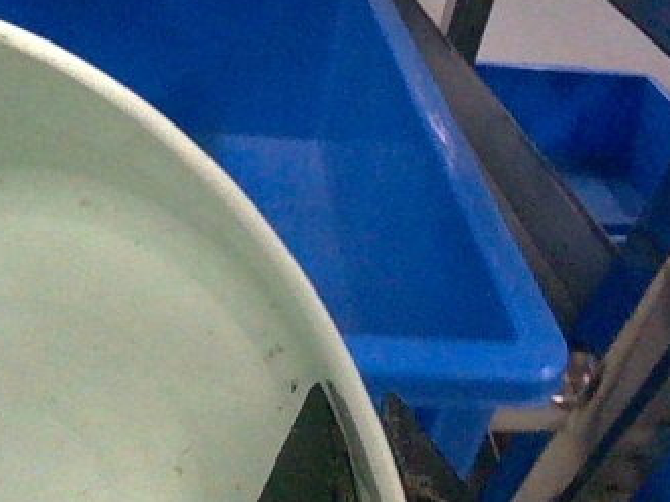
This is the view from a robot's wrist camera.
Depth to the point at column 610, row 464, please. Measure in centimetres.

67.0 cm

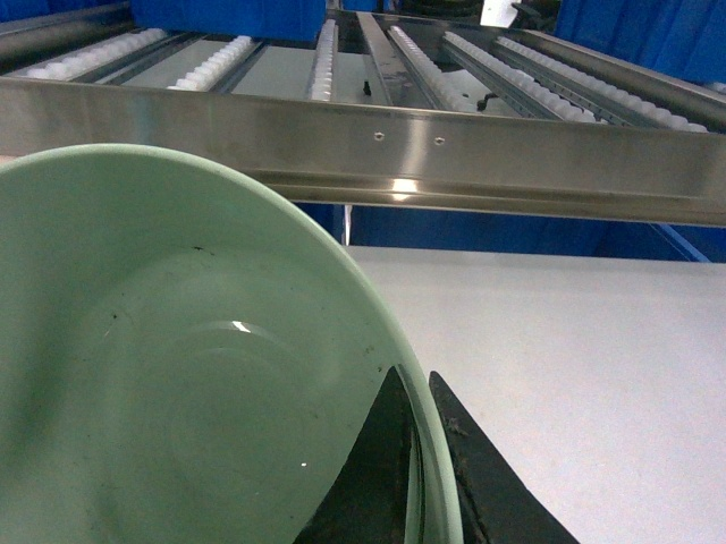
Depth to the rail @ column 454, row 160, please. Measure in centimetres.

45.7 cm

